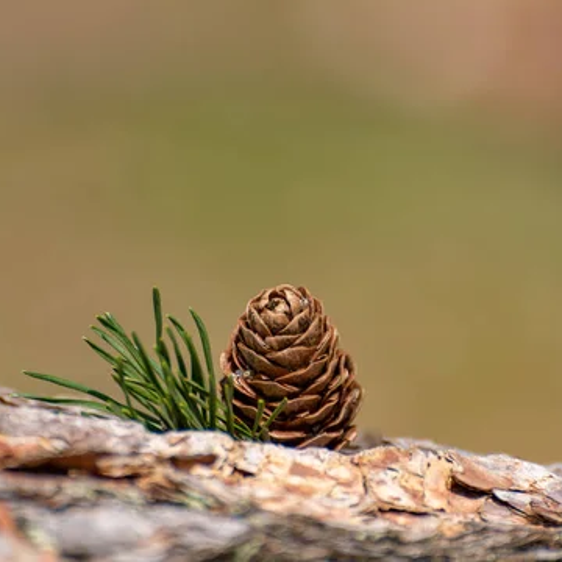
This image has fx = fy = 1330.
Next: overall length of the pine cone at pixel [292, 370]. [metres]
0.028

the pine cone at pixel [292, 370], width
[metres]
0.020

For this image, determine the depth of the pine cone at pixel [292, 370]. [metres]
0.219

